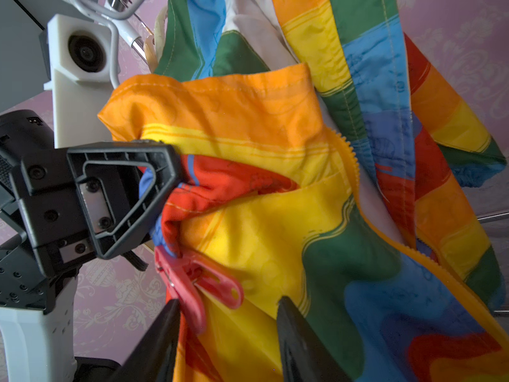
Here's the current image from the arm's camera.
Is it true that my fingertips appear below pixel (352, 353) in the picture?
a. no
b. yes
a

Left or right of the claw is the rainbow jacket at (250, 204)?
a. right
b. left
a

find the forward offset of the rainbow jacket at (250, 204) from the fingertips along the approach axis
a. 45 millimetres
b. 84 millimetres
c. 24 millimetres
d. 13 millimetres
c

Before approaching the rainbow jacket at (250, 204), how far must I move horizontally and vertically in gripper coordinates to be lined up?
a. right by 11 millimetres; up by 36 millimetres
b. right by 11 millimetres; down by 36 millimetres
a

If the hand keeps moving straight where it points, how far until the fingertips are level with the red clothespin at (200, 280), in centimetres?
0.7 centimetres

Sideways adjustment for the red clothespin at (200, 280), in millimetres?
left by 12 millimetres

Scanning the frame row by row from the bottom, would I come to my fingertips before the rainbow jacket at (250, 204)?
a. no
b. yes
b

